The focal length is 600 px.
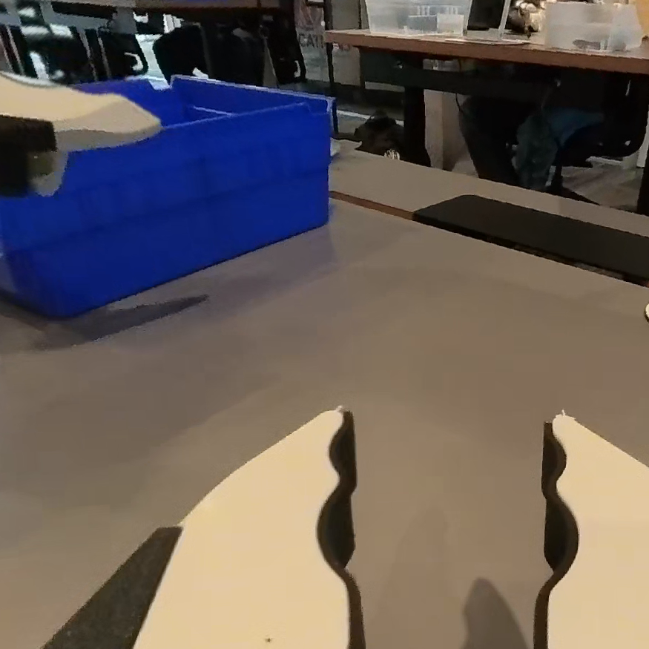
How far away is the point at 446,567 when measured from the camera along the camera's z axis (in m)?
0.22

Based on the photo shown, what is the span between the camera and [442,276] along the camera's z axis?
0.49 meters

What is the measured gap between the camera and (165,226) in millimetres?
488

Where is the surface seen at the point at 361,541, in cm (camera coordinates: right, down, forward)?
(1.6, 9.0, 23.7)

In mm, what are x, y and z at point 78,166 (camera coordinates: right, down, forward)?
(-138, -85, 433)

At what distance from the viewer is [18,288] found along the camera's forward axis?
443 mm

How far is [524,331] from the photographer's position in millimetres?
393

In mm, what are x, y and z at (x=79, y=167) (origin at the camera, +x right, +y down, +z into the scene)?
(-138, -84, 433)

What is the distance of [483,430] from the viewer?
299 mm

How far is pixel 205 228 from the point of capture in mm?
516

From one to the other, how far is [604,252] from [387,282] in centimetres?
20.2

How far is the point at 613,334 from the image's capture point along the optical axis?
0.38 meters

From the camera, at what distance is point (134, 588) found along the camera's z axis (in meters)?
0.08
